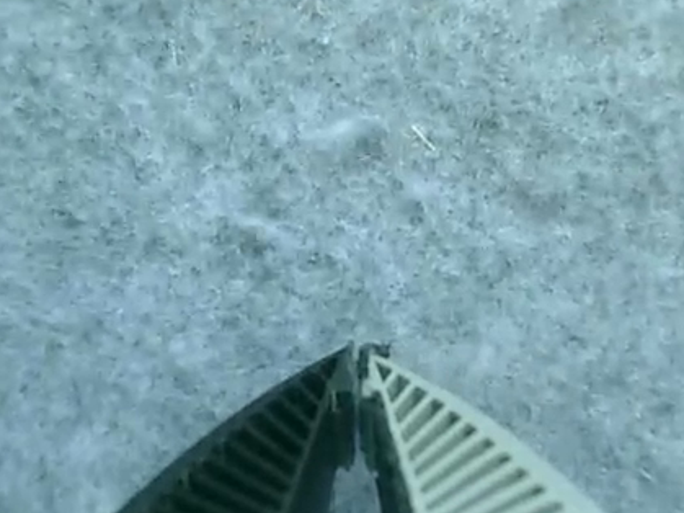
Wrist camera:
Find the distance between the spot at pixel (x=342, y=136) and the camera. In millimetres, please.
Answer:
142 mm
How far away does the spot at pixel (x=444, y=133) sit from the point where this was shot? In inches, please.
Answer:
5.5 in
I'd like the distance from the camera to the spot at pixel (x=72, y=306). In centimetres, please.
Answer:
14.6 cm
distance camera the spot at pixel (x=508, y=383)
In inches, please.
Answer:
5.3 in
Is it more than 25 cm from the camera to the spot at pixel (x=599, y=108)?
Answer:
No
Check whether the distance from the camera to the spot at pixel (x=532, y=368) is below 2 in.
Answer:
No
